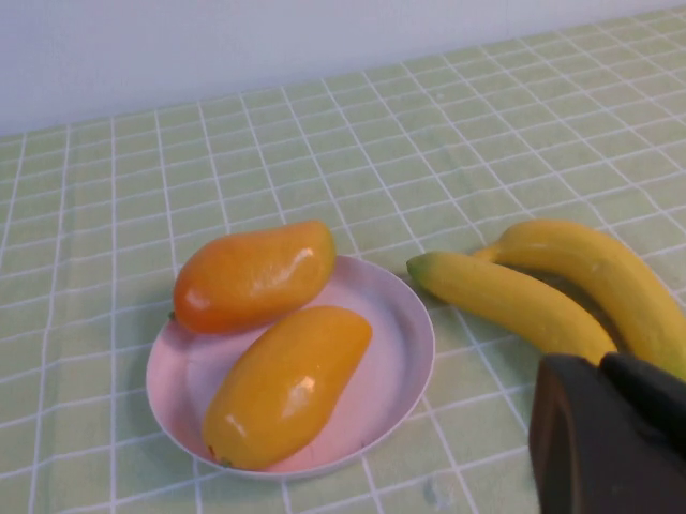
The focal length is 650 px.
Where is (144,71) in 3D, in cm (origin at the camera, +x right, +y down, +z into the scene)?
(-21.9, -22.0, 73.5)

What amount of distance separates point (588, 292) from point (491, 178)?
17.2 cm

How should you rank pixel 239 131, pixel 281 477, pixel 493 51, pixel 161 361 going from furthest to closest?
pixel 493 51, pixel 239 131, pixel 161 361, pixel 281 477

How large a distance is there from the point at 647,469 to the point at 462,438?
32.2 centimetres

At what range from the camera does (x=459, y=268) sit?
448mm

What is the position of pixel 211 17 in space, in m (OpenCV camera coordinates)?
(-0.139, -0.271, 0.710)

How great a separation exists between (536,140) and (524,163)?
3.9 cm

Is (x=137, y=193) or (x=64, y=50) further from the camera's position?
(x=64, y=50)

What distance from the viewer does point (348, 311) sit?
0.409 metres

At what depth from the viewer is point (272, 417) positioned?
0.353m

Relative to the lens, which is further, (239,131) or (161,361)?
(239,131)

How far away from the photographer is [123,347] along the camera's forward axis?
18.57 inches

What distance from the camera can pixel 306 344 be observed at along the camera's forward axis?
1.243 ft

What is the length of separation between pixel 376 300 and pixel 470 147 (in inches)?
8.90

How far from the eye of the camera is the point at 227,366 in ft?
1.459

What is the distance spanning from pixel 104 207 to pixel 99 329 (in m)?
0.169

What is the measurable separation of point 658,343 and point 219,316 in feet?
0.889

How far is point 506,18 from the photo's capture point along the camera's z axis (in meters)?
0.777

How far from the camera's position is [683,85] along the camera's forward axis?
65.4cm

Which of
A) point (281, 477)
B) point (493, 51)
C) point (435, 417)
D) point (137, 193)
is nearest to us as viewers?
point (281, 477)

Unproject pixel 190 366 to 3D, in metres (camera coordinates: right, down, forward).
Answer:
(-0.103, 0.070, 0.449)

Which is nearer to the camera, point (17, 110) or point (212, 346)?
point (212, 346)

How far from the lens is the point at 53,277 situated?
544 millimetres
